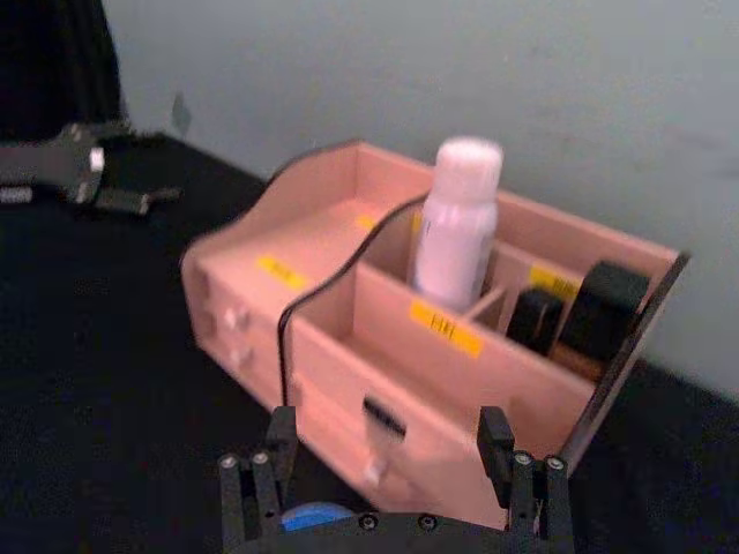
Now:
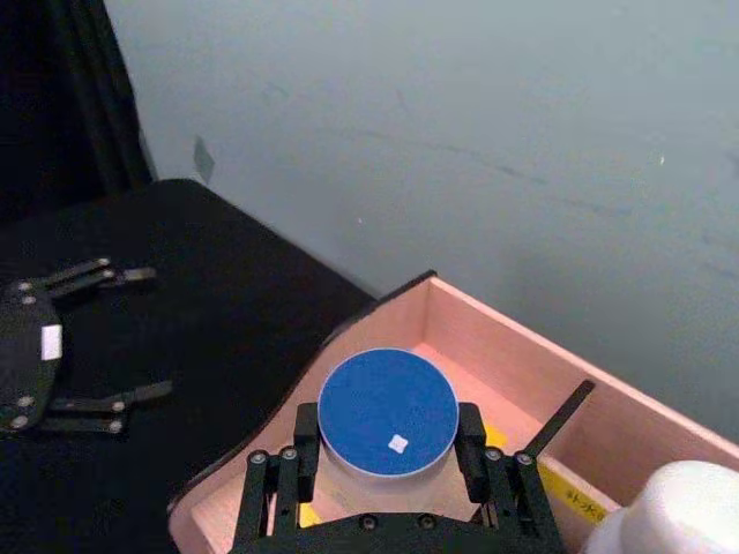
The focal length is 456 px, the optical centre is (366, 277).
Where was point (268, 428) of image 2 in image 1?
[247, 218]
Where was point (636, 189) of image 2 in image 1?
[488, 87]
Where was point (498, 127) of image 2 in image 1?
[406, 55]
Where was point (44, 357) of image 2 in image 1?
[93, 164]
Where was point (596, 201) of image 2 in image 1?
[467, 99]
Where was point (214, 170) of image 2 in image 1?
[191, 124]
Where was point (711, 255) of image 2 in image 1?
[531, 125]
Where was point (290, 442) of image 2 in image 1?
[261, 237]
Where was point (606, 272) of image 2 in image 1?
hidden
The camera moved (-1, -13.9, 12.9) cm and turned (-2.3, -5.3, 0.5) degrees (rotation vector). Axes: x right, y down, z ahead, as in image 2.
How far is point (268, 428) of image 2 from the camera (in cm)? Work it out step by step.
In image 1: (247, 218)
Lens distortion: small
Corrected for the turn = (247, 218) rotated by (2.3, 5.3, -0.5) degrees = (290, 201)
Parallax in y = 201 − 428 = -227 px
Pixels from centre = 201 − 277 = -76 px
Depth = (focal length × move down − pixels from centre × move ahead) ÷ parallax = (456 × (-13.9) − (-76) × 12.9) ÷ (-227) = (-6338.4 − (-980.4)) ÷ (-227) = -5358 ÷ (-227) = 23.6 cm
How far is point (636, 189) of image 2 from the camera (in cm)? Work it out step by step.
In image 1: (488, 87)
Lens distortion: small
Corrected for the turn = (488, 87) rotated by (2.3, 5.3, -0.5) degrees = (535, 58)
Parallax in y = 58 − 189 = -131 px
Pixels from centre = 58 − 277 = -219 px
Depth = (focal length × move down − pixels from centre × move ahead) ÷ parallax = (456 × (-13.9) − (-219) × 12.9) ÷ (-131) = (-6338.4 − (-2825.1)) ÷ (-131) = -3513.3 ÷ (-131) = 26.8 cm
